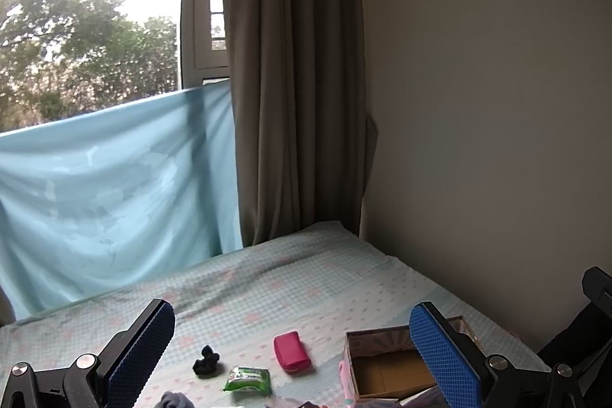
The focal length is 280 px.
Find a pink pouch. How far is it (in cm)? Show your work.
Location: (291, 352)
Edge pixels: (277, 361), (305, 347)
Apparent span = √((305 - 277)² + (361 - 347)²) = 31 px
Physical span ≈ 7.3 cm
Depth = focal length · physical span / apparent span = 280 · 7.3 / 31 = 65.9 cm
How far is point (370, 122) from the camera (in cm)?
104.7
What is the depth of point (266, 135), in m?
0.90
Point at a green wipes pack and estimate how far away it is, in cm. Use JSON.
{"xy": [248, 380], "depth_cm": 54.6}
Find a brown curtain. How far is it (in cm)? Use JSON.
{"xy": [293, 95], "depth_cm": 92.0}
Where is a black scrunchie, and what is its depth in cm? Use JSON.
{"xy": [206, 361], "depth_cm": 59.8}
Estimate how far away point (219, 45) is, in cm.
88.0
